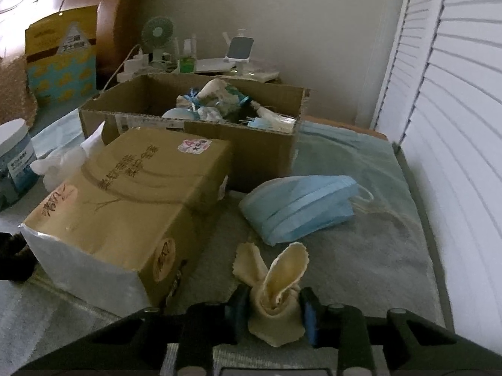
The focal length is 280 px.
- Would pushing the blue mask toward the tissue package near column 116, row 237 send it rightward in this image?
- No.
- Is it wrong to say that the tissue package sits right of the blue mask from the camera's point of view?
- Yes.
